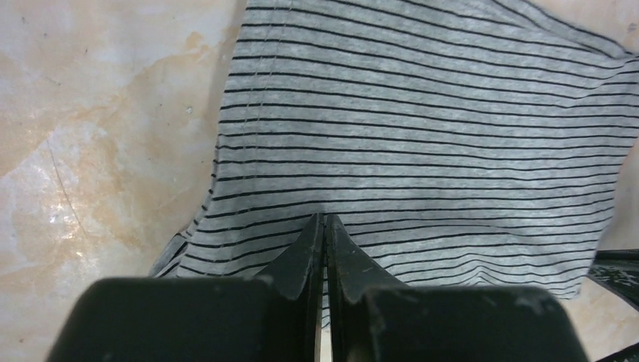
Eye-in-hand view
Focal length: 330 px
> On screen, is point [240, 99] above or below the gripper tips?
above
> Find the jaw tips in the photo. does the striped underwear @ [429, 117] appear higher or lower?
higher
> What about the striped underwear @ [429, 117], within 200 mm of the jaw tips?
yes
